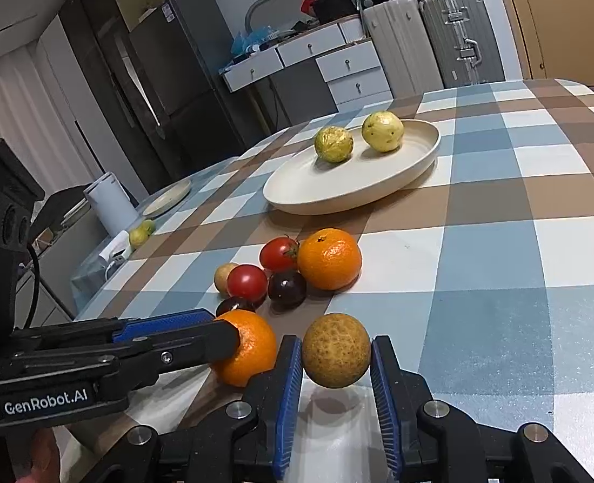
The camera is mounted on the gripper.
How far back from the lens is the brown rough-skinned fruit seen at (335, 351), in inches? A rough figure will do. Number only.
4
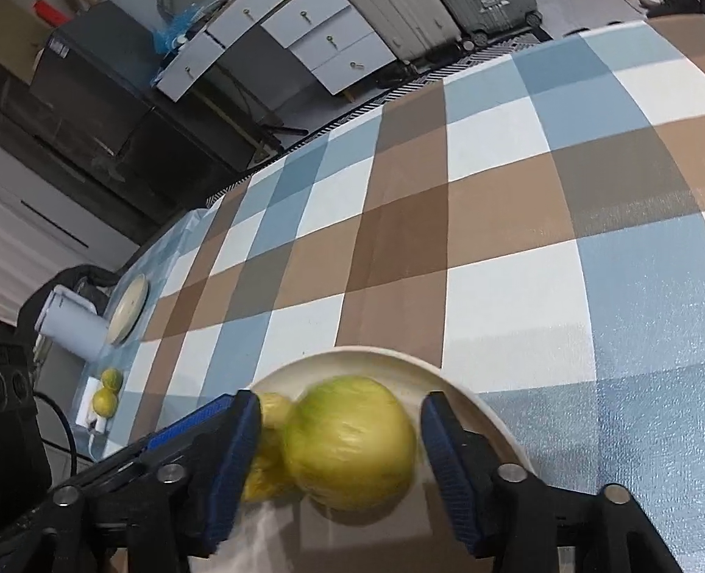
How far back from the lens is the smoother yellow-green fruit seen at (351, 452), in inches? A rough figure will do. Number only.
4
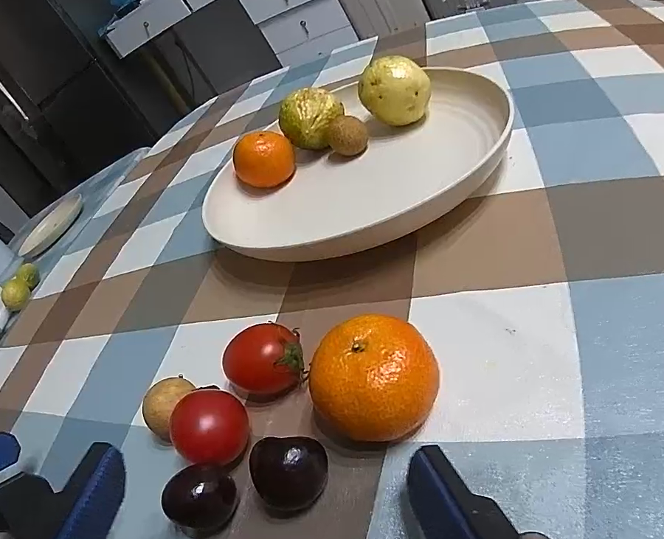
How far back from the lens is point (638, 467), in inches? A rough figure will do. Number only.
4
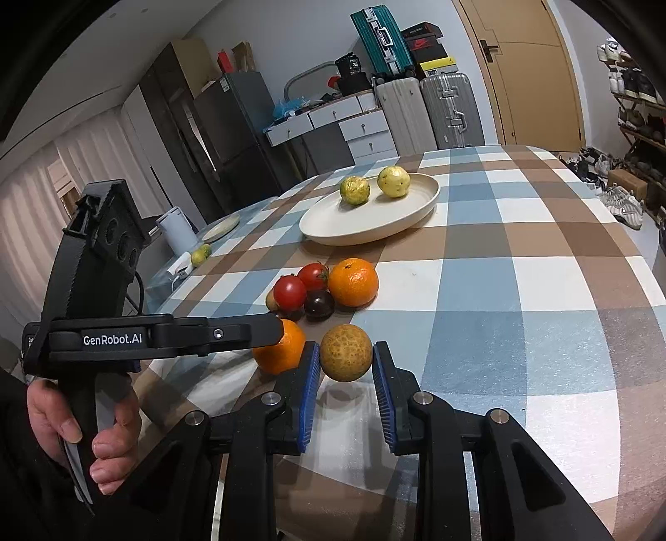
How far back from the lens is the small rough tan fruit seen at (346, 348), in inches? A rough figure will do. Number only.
4
